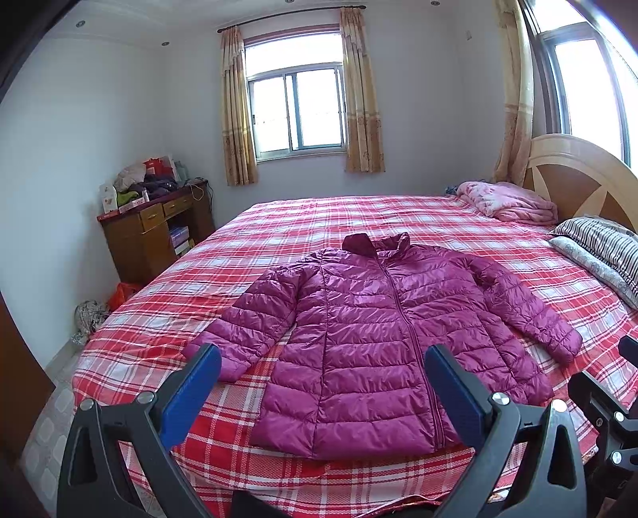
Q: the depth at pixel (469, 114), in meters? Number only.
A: 1.78
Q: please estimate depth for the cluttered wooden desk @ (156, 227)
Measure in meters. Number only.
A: 1.66
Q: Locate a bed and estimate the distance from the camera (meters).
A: (160, 351), 0.39 meters
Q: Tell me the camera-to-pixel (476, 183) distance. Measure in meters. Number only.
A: 1.24
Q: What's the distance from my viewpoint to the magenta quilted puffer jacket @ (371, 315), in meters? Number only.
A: 0.45
